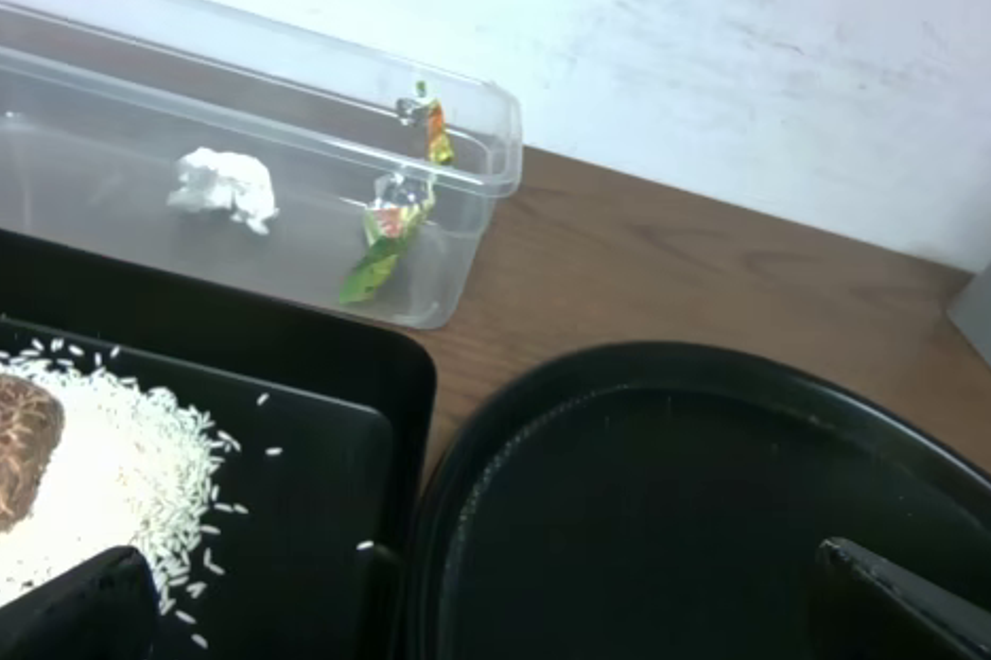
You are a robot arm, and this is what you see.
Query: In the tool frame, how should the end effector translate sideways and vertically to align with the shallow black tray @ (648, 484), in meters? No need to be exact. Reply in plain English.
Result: Move the gripper 0.08 metres right and 0.14 metres down.
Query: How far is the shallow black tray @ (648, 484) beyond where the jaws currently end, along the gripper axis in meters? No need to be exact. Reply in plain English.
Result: Around 0.19 metres forward.
